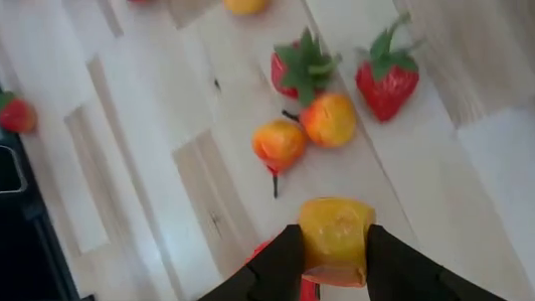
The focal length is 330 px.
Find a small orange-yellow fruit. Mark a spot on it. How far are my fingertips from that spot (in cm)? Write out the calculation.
Where the fingertips would meet: pixel (335, 239), depth ≈ 10.9 cm
Small orange-yellow fruit: pixel (335, 240), depth ≈ 9.9 cm
Ahead = object depth - fingertip depth = 9.9 - 10.9 = -1.0 cm
Right of the fingertips ≈ -0.1 cm
Down from the fingertips ≈ -0.2 cm
Total distance = √(ahead² + right² + down²) = √((-1.0)² + (-0.1)² + (-0.2)²) = 1.0 cm
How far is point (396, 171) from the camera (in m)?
0.19
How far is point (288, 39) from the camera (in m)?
0.21
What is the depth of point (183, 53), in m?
0.23
